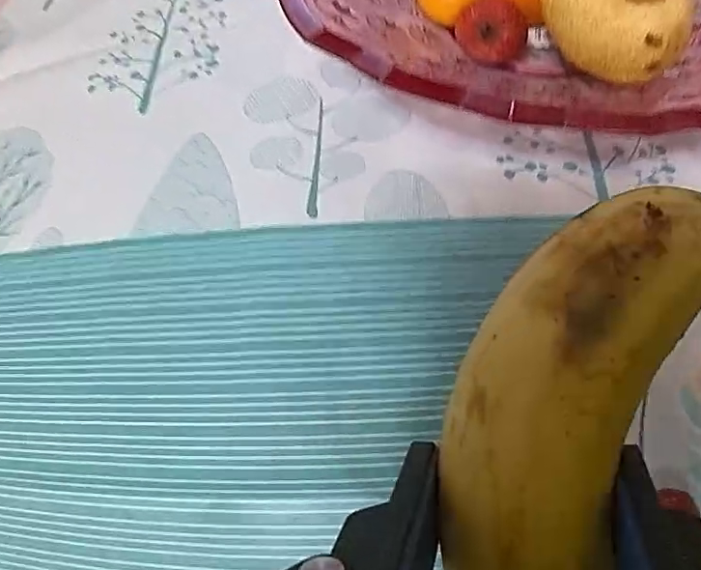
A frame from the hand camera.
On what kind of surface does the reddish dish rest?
A white cloth with a tree print

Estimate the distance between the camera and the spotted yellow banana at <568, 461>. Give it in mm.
93 millimeters

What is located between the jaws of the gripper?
A yellow banana

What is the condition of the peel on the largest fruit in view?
The peel is intact and marked with brown bruises and spots.

